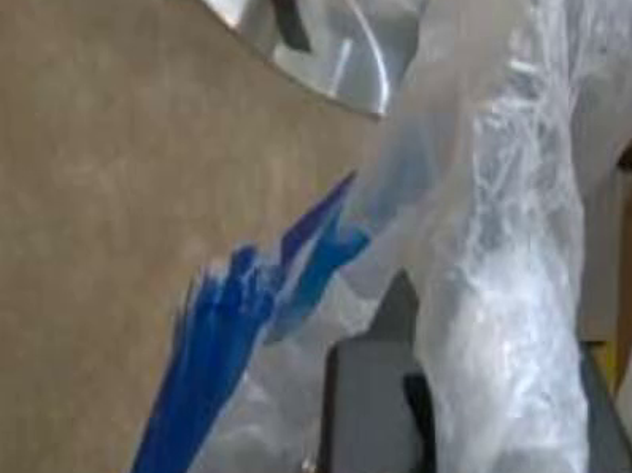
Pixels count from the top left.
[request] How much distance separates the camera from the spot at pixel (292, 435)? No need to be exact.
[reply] 13 cm
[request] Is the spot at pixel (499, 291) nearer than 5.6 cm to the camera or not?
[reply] no
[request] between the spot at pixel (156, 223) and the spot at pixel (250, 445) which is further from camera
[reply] the spot at pixel (156, 223)
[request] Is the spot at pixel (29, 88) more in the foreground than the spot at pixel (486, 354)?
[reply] no
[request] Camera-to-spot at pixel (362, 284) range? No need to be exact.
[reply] 13 cm
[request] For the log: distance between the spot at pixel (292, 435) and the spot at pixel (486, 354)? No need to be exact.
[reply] 4 cm
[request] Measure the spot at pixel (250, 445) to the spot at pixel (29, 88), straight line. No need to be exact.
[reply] 69 cm
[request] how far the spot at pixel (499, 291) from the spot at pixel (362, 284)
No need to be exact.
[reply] 4 cm
